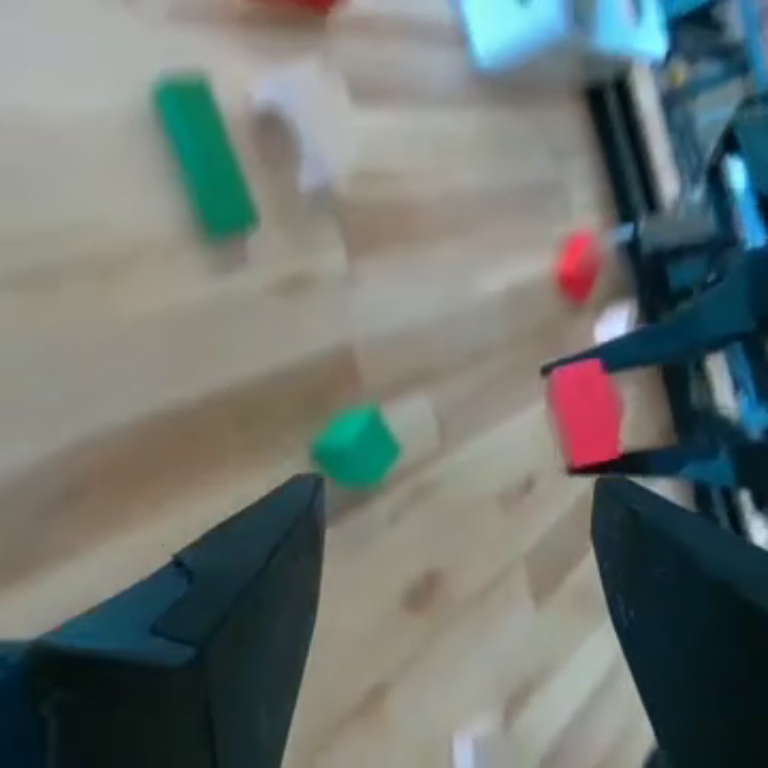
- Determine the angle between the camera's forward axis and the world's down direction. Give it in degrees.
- 45°
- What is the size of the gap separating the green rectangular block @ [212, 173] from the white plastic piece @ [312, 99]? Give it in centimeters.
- 3.1 cm
